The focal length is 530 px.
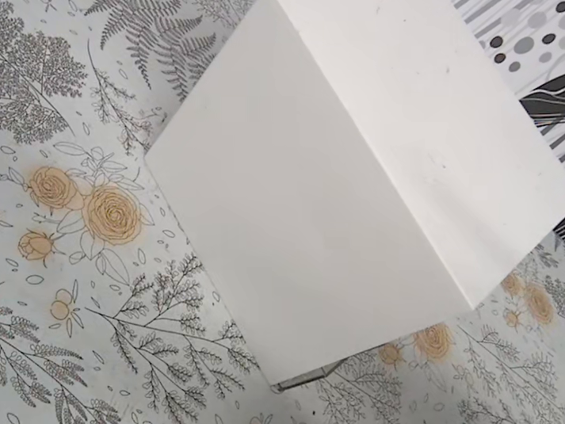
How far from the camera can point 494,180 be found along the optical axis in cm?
31.2

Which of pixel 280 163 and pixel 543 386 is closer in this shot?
pixel 280 163

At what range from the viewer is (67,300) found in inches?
11.18

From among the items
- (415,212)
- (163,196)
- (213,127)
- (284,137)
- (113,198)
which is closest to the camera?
(415,212)

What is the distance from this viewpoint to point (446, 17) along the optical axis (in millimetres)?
362

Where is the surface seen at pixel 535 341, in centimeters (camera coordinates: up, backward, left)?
(-11.5, -55.4, -22.2)

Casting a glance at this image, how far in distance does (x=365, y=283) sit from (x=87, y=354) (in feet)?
0.497

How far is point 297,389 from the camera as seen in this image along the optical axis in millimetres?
360

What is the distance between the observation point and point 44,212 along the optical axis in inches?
11.72

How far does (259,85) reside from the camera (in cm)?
28.4

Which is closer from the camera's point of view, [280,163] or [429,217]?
[429,217]

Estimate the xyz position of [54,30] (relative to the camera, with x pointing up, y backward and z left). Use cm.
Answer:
(11.8, -35.9, 15.9)

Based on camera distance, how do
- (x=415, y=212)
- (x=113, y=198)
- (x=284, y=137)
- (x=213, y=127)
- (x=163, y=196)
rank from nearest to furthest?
(x=415, y=212)
(x=284, y=137)
(x=213, y=127)
(x=113, y=198)
(x=163, y=196)

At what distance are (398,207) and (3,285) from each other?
0.202 meters

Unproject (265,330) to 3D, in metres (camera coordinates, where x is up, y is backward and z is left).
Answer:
(-0.069, -0.334, 0.012)

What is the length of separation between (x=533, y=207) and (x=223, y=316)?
0.588ft

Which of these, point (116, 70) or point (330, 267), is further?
point (116, 70)

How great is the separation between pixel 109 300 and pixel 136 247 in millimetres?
40

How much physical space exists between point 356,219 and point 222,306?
120mm

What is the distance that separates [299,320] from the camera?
315 mm

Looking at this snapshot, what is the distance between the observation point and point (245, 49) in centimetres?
28.2

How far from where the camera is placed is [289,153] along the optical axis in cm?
28.4

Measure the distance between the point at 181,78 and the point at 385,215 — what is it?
0.721 ft
